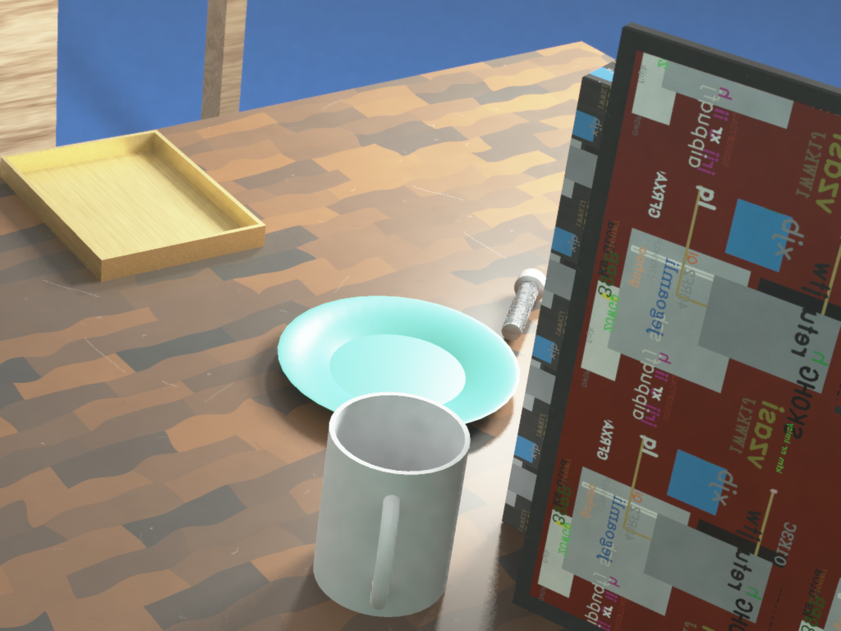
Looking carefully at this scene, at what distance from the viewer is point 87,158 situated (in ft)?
4.94

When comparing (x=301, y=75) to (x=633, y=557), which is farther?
(x=301, y=75)

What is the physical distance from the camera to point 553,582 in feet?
3.04

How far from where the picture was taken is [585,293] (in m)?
0.84

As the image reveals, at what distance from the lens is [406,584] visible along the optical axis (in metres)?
1.04

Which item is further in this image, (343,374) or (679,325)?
(343,374)

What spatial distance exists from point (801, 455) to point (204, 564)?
0.41 meters

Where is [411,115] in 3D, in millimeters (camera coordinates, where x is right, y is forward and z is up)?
(-8, 1677, 192)

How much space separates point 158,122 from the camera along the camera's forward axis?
3.57 meters

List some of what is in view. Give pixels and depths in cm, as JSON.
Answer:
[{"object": "tray", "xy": [130, 204], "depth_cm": 145.0}, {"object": "mug", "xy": [388, 511], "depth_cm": 98.8}]

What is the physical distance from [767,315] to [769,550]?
0.13 m

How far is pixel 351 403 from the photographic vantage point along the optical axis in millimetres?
1051

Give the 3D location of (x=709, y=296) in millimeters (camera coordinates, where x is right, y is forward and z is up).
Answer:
(134, 810, 9)

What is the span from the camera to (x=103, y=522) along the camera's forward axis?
109.5cm

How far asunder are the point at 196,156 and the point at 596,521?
75.3 cm

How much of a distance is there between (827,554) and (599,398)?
0.13 metres

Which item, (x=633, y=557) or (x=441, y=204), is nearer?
(x=633, y=557)

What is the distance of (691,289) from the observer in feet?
2.67
